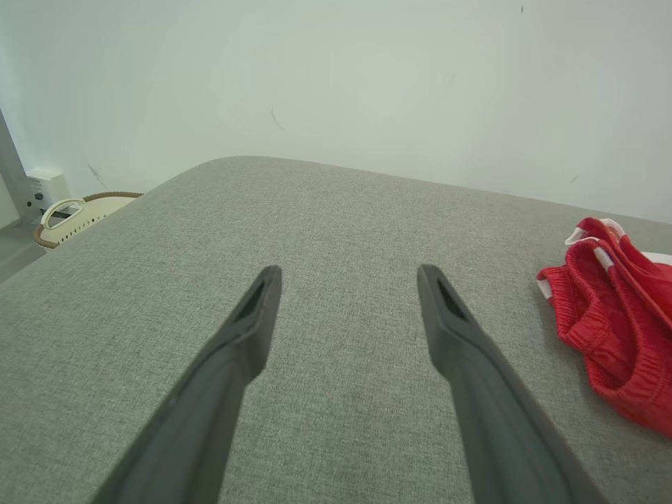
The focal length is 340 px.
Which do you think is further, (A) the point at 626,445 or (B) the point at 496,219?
(B) the point at 496,219

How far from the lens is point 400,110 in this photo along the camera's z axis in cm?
55.8

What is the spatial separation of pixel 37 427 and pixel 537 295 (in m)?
0.317

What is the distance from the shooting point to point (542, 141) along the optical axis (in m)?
0.539

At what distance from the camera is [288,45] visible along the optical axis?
0.543 m

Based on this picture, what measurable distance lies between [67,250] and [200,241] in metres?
0.116

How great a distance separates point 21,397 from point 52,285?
0.307 feet

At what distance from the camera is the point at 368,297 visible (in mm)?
239

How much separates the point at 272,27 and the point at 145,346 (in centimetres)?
53.5

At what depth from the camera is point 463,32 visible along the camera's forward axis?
0.486 metres

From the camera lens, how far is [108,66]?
61.8 cm

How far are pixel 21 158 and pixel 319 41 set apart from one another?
0.748 m

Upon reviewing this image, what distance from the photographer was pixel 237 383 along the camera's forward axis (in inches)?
2.99

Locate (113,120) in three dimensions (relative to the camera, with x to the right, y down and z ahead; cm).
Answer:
(-44.6, -26.5, 66.9)

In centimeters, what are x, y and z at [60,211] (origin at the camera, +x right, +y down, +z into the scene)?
(-59.6, -8.8, 72.5)

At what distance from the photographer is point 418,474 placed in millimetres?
157

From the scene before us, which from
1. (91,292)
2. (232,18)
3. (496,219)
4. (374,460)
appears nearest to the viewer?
(374,460)

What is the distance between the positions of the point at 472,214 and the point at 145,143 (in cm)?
64.6

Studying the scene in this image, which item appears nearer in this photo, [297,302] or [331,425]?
[331,425]

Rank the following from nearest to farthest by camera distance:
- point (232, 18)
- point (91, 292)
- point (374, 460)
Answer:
point (374, 460)
point (91, 292)
point (232, 18)

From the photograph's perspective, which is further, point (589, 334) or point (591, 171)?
point (591, 171)

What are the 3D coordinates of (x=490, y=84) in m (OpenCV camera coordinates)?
(0.241, -0.262, 0.513)

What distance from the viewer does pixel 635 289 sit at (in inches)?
7.57
